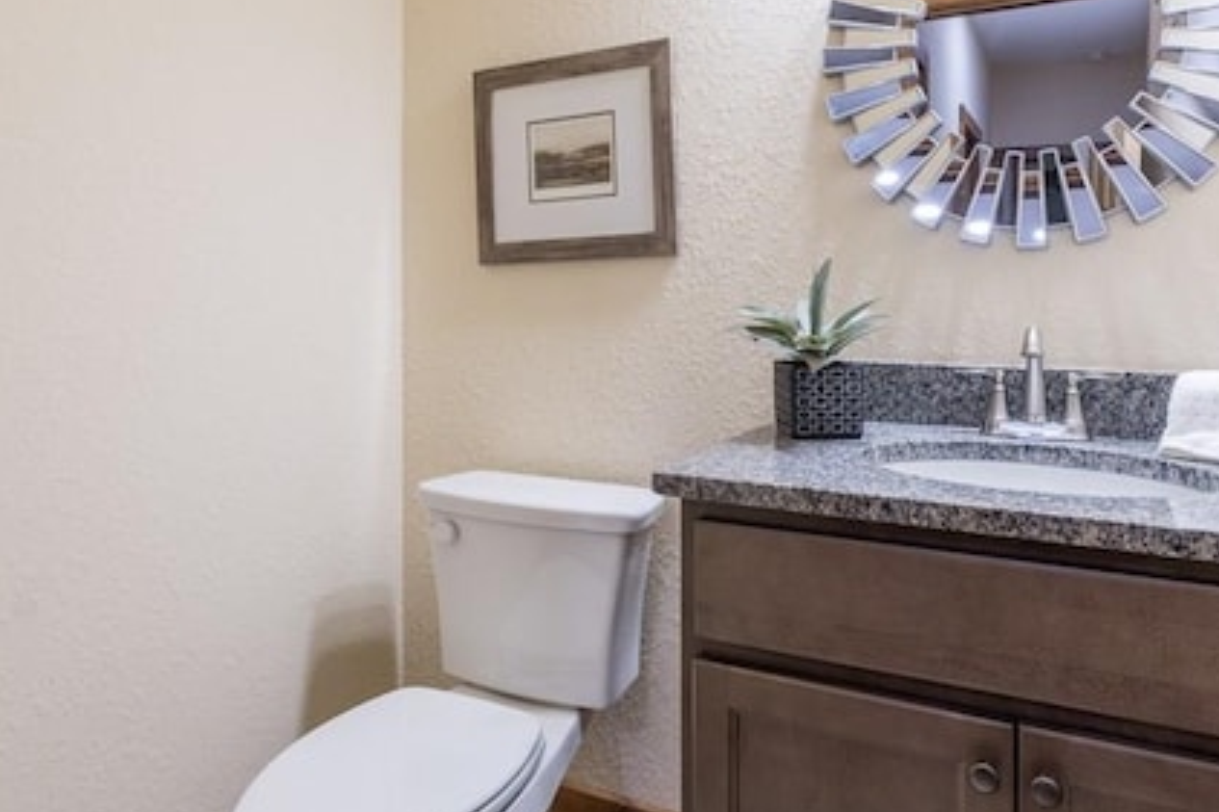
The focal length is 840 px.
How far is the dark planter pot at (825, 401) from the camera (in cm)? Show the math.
Edge pixels: (774, 400), (865, 400)
Actual size ~ 13.8 cm
Apparent size = 865 - 774 = 91 px
Depth = focal length * actual size / apparent size = 840 * 13.8 / 91 = 127.4 cm
